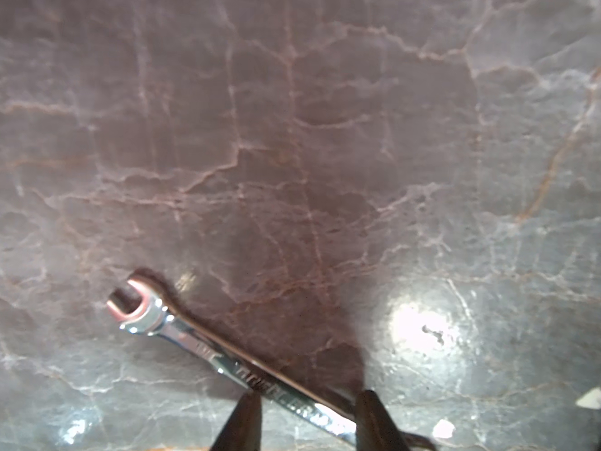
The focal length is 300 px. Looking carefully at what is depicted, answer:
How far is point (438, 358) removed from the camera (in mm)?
94

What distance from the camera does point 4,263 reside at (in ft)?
0.299

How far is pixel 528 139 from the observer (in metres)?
0.076

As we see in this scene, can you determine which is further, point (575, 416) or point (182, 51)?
point (575, 416)

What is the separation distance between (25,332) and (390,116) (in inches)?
4.92

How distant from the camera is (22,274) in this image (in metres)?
0.092

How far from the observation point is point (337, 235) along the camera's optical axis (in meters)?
0.084

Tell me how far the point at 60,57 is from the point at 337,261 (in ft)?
0.275

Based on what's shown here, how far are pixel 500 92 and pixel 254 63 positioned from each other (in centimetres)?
6.0

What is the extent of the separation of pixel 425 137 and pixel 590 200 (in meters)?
0.048

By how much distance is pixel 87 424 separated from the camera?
10.7 cm

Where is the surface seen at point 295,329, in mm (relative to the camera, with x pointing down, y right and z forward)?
(30, -1, 93)

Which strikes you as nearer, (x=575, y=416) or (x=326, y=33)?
(x=326, y=33)

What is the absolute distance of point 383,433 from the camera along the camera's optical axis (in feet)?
0.237

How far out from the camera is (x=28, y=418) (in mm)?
107

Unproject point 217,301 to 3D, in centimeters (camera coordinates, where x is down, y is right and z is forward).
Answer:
(2.1, -2.5, 9.2)

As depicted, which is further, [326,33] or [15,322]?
[15,322]
